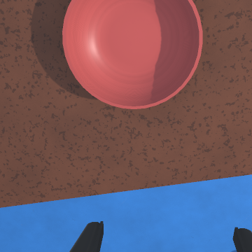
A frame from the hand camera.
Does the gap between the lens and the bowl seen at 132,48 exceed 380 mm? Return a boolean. False
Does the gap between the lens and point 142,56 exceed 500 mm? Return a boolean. False
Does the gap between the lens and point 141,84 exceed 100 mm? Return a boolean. True
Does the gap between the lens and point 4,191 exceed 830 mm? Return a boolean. False
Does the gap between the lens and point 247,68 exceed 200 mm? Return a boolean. True
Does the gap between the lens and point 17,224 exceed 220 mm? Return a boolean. True
